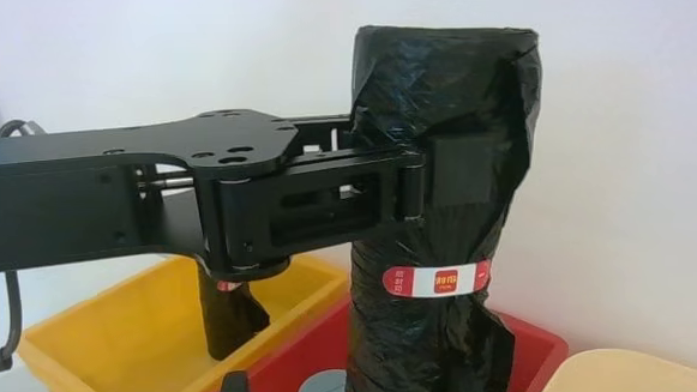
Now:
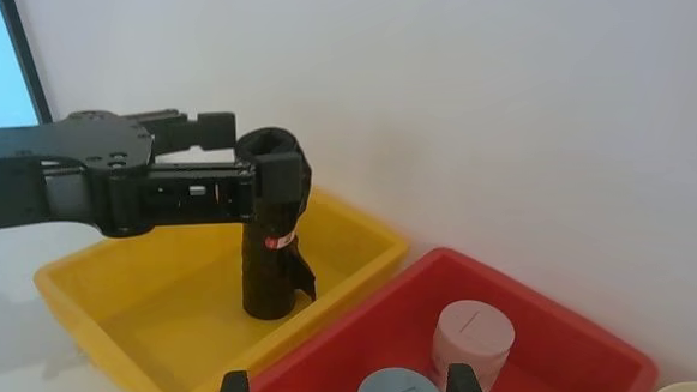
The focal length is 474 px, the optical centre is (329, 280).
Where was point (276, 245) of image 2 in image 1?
[227, 287]
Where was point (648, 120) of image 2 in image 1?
hidden
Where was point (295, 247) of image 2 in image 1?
[246, 289]
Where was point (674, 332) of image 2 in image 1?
[577, 313]
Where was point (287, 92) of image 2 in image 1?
hidden
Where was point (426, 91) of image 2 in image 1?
hidden
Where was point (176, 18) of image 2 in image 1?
[132, 116]
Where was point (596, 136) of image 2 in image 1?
hidden
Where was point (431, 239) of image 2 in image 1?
hidden
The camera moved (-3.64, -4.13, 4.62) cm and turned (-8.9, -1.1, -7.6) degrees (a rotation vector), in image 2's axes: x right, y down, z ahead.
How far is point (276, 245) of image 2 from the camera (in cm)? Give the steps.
Match in image 1: (227, 287)
Lens distortion: small
Without the rotation = (227, 287) rotated by (8.9, 1.1, 7.6) degrees = (240, 200)
Shift in y = 200 - 245 = -45 px
Pixels from centre = 200 - 280 = -80 px
Depth = (focal length * move down - pixels from centre * move ahead) / shift = (474 * (-4.13) - (-80) * 4.62) / (-45) = (-1957.62 - (-369.6)) / (-45) = -1588.02 / (-45) = 35.3 cm
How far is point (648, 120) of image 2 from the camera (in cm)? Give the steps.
Match in image 1: hidden, so can't triangulate
Estimated depth ≈ 27.5 cm
